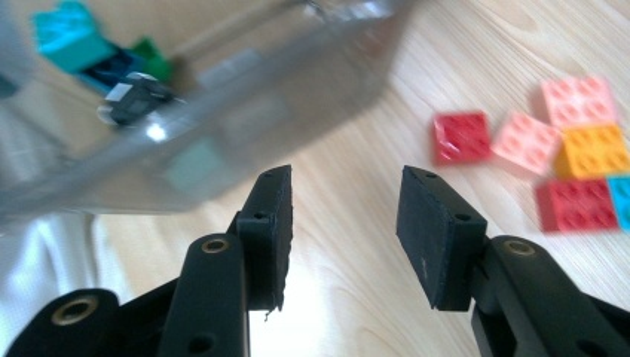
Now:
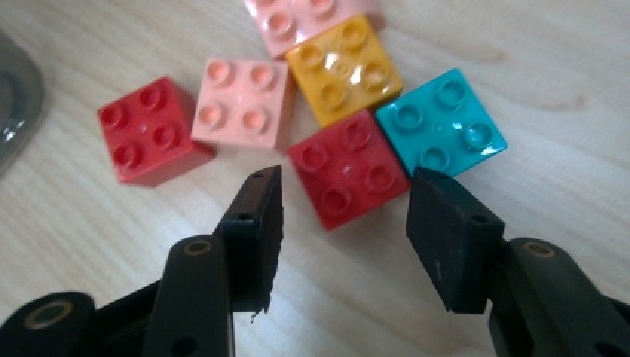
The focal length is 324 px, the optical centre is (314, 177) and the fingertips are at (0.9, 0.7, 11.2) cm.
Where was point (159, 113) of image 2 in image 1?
[473, 131]
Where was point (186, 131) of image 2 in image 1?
[486, 147]
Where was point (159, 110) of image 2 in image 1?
[475, 129]
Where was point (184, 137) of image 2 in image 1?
[484, 150]
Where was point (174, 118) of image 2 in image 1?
[483, 137]
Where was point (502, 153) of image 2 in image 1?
out of view
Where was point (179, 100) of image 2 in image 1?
[487, 128]
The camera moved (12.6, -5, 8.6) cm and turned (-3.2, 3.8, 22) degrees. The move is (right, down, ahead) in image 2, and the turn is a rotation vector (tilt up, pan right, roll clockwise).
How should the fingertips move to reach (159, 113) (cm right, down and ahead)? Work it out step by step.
In image 1: (473, 131)
Lens distortion: small
With the camera's turn undone = (473, 131) rotated by (3.2, -3.8, -22) degrees = (418, 63)
Shift in x = 418 - 159 = 259 px
Pixels from centre = 418 - 314 = 104 px
Depth = (focal length × move right - pixels from centre × move ahead) / shift = (324 × 12.6 - 104 × 8.6) / 259 = (4082.4 - 894.4) / 259 = 3188 / 259 = 12.3 cm
Right of the camera = (x - centre x) × depth / focal length = (159 - 314) × 12.3 / 324 = -5.9 cm
Down from the camera = (y - centre y) × depth / focal length = (113 - 177) × 12.3 / 324 = -2.4 cm
From the fingertips = (right, down, depth) - fingertips = (-5.9, -2.4, 12.3) - (0.9, 0.7, 11.2) = (-6.8, -3.1, 1.1) cm
Between the fingers? no
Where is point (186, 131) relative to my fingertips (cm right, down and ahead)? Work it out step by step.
In image 1: (486, 147)
Lens distortion: small
With the camera's turn undone = (486, 147) rotated by (3.2, -3.8, -22) degrees = (435, 73)
Shift in x = 435 - 186 = 249 px
Pixels from centre = 435 - 314 = 121 px
Depth = (focal length × move right - pixels from centre × move ahead) / shift = (324 × 12.6 - 121 × 8.6) / 249 = (4082.4 - 1040.6) / 249 = 3041.8 / 249 = 12.2 cm
Right of the camera = (x - centre x) × depth / focal length = (186 - 314) × 12.2 / 324 = -4.8 cm
Down from the camera = (y - centre y) × depth / focal length = (131 - 177) × 12.2 / 324 = -1.7 cm
From the fingertips = (right, down, depth) - fingertips = (-4.8, -1.7, 12.2) - (0.9, 0.7, 11.2) = (-5.7, -2.4, 1.0) cm
Between the fingers? no
